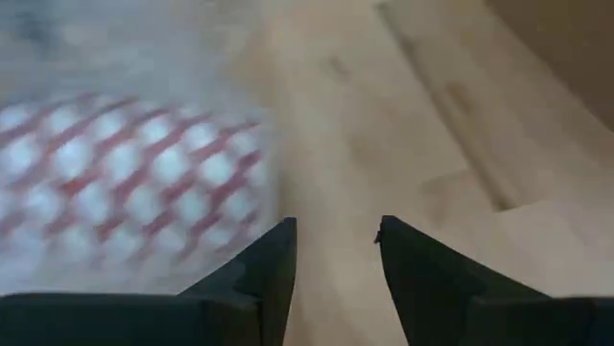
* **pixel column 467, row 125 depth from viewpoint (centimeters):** 20.3
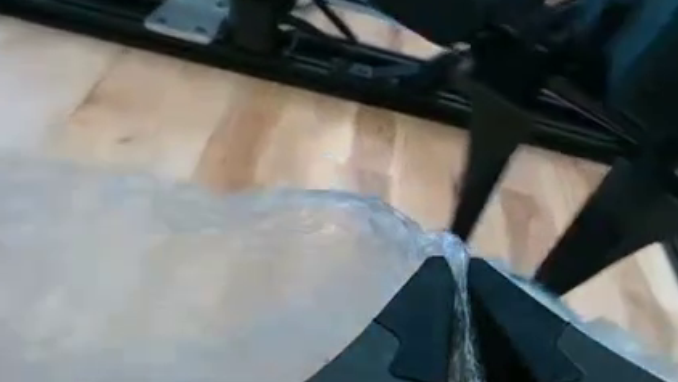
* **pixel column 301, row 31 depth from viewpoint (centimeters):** 49.1
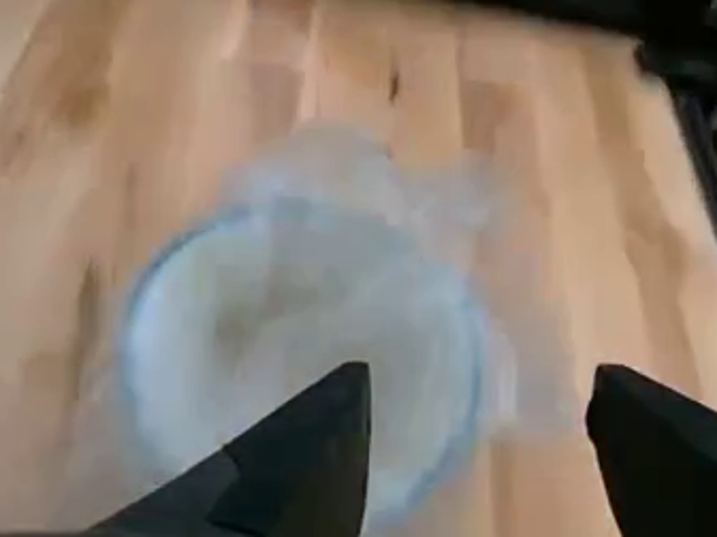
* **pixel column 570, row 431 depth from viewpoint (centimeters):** 27.9
